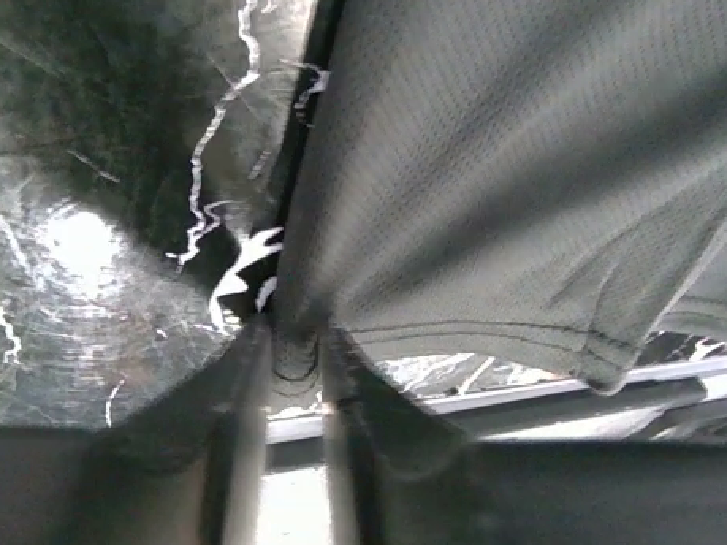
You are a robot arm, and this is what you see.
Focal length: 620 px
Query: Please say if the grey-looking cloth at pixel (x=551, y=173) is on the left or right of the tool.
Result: right
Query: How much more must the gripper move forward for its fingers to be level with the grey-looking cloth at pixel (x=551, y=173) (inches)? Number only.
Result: 0.8
